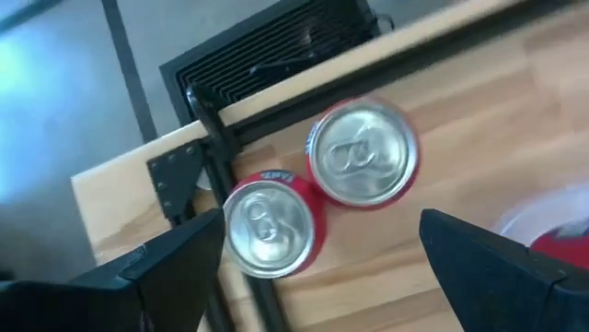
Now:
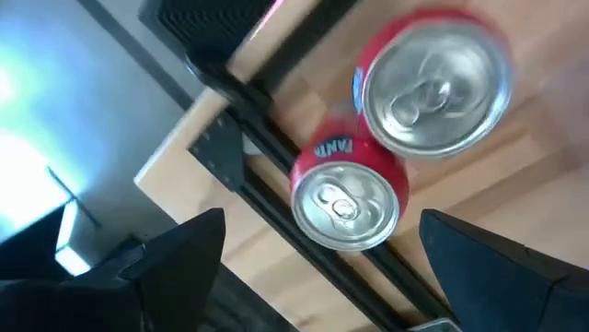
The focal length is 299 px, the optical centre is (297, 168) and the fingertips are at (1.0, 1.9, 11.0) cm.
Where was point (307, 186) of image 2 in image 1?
[243, 197]
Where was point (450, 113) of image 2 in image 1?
[371, 172]
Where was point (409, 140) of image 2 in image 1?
[337, 184]
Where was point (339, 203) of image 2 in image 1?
[263, 224]
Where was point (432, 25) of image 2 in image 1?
[372, 103]
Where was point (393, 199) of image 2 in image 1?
[309, 237]
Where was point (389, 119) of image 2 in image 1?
[327, 160]
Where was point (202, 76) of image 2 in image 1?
[197, 106]
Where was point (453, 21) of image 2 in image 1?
[386, 105]
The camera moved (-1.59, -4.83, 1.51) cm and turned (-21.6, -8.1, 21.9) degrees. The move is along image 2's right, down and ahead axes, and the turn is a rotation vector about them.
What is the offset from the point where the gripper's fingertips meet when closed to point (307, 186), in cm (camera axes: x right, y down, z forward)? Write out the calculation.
Same point in image 1: (243, 197)
Lens distortion: small
With the camera's turn undone = (243, 197) rotated by (21.6, 8.1, -21.9) degrees = (278, 96)
Shift in y = 96 - 186 = -90 px
Pixels from centre = 96 - 168 = -72 px
Depth = (focal length * move down - pixels from centre * move ahead) / shift = (299 * (-4.83) - (-72) * 1.51) / (-90) = (-1444.17 - (-108.72)) / (-90) = -1335.45 / (-90) = 14.8 cm
Right of the camera = (x - centre x) * depth / focal length = (307 - 297) * 14.8 / 299 = 0.5 cm
Down from the camera = (y - centre y) * depth / focal length = (186 - 168) * 14.8 / 299 = 0.9 cm
From the fingertips = (right, down, depth) - fingertips = (0.5, 0.9, 14.8) - (1.0, 1.9, 11.0) = (-0.5, -1.0, 3.8) cm
Between the fingers? no
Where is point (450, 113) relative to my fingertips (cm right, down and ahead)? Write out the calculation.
Same point in image 1: (371, 172)
Lens distortion: small
With the camera's turn undone = (371, 172) rotated by (21.6, 8.1, -21.9) degrees = (398, 12)
Shift in y = 12 - 113 = -101 px
Pixels from centre = 12 - 168 = -156 px
Depth = (focal length * move down - pixels from centre * move ahead) / shift = (299 * (-4.83) - (-156) * 1.51) / (-101) = (-1444.17 - (-235.56)) / (-101) = -1208.61 / (-101) = 12.0 cm
Right of the camera = (x - centre x) * depth / focal length = (450 - 297) * 12.0 / 299 = 6.1 cm
Down from the camera = (y - centre y) * depth / focal length = (113 - 168) * 12.0 / 299 = -2.2 cm
From the fingertips = (right, down, depth) - fingertips = (6.1, -2.2, 12.0) - (1.0, 1.9, 11.0) = (5.1, -4.1, 1.0) cm
Between the fingers? no
